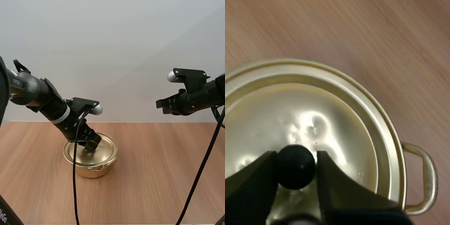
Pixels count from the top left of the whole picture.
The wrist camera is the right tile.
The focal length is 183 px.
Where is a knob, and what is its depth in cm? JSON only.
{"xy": [296, 161], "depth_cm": 11.6}
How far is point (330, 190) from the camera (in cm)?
6.7
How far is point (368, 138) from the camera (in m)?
0.147
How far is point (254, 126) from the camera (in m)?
0.135
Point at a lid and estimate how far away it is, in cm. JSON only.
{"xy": [318, 117], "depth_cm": 14.3}
